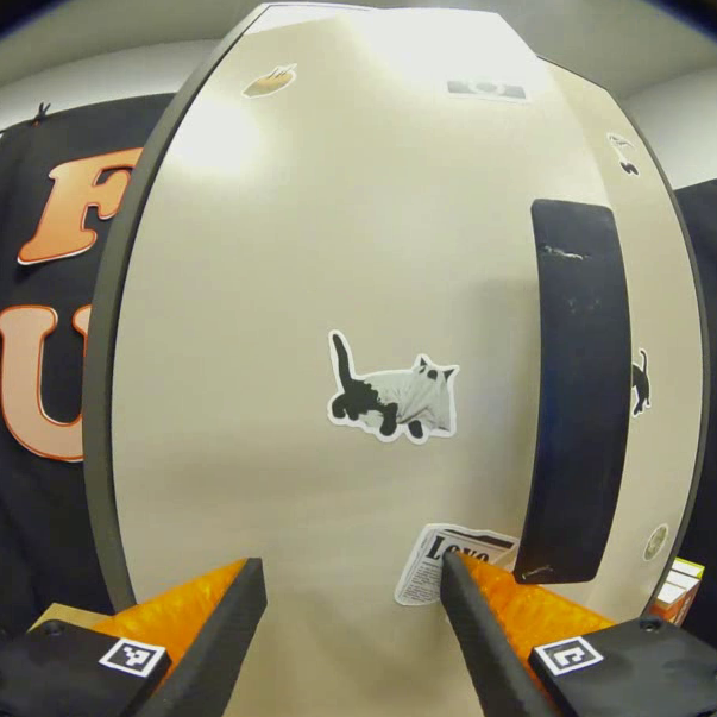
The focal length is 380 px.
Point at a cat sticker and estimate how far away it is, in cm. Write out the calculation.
Position in the image: (394, 400)
Endpoints: (336, 380), (456, 412)
Size in pixels = sqrt((456 - 336)^2 + (412 - 380)^2) = 124 px
True size: about 5.1 cm
Depth = focal length * true size / size in pixels = 380 * 5.1 / 124 = 15.6 cm
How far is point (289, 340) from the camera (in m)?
0.144
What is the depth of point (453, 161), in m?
0.159
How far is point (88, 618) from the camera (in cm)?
48.2
